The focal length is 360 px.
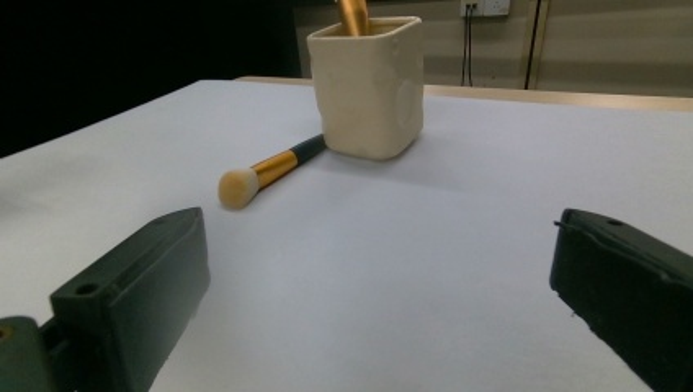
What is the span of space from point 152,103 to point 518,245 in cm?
59.9

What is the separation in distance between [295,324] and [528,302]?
12.2 centimetres

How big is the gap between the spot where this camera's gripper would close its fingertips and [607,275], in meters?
0.062

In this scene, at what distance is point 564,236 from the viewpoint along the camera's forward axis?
0.254 feet

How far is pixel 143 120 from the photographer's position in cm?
51.9

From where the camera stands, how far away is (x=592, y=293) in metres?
0.072

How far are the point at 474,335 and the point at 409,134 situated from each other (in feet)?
0.647

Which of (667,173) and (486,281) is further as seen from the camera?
(667,173)

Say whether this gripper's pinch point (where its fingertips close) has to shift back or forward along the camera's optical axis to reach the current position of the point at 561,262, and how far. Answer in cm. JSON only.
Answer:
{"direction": "back", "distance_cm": 3.3}

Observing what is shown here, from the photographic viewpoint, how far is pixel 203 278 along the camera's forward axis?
84 mm

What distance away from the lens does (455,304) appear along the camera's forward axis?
0.610 ft

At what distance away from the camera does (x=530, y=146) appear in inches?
12.31

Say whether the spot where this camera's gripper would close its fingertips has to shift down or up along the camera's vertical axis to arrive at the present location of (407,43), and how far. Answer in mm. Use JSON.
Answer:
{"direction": "up", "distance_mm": 129}

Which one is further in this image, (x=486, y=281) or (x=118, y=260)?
(x=486, y=281)

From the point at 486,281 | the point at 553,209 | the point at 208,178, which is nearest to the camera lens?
the point at 486,281

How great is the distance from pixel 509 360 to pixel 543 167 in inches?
7.03

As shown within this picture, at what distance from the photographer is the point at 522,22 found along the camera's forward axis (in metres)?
1.268

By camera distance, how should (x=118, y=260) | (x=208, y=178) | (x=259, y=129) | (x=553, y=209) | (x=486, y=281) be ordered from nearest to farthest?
(x=118, y=260) → (x=486, y=281) → (x=553, y=209) → (x=208, y=178) → (x=259, y=129)

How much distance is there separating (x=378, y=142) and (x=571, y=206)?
0.497ft

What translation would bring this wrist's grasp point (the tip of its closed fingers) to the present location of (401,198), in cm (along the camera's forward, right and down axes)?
(16.1, 3.4, -0.4)

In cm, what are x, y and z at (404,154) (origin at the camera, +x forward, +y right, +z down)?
(33.0, 5.5, -3.8)

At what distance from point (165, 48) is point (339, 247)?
3.856ft

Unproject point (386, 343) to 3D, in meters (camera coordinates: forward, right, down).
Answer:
(0.173, 0.020, 0.073)

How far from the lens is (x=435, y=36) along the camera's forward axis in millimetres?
1430

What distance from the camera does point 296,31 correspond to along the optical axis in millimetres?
1585

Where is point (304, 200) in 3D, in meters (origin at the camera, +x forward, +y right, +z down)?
(0.289, -0.033, 0.004)

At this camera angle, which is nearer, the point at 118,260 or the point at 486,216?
the point at 118,260
